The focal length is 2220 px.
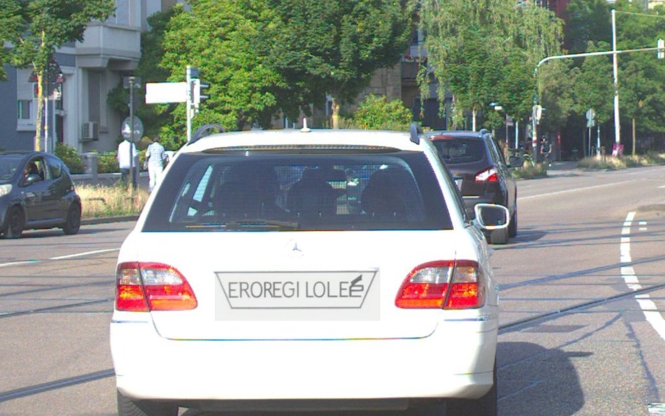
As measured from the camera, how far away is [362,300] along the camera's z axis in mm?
9245

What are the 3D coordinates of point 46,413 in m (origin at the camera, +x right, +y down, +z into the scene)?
(-1.53, 1.09, 11.97)

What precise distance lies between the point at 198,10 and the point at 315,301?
6820cm

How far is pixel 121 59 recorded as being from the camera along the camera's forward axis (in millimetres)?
71647

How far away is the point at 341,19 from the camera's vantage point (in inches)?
2545

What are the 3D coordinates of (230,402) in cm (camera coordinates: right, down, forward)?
(-42, 79, 918)

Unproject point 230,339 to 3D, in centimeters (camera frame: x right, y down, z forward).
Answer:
(-42, 54, 920)

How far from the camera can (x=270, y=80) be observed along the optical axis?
71.1 m

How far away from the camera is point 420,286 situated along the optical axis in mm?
9196

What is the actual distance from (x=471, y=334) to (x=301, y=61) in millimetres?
57214

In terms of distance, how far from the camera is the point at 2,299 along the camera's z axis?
68.2 feet

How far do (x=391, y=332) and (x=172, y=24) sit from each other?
69907mm

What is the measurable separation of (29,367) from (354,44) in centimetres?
5098

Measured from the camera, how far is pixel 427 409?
9.17 metres

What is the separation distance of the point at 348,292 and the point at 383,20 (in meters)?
56.1

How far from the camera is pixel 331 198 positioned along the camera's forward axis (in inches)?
372

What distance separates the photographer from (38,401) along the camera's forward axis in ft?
40.8
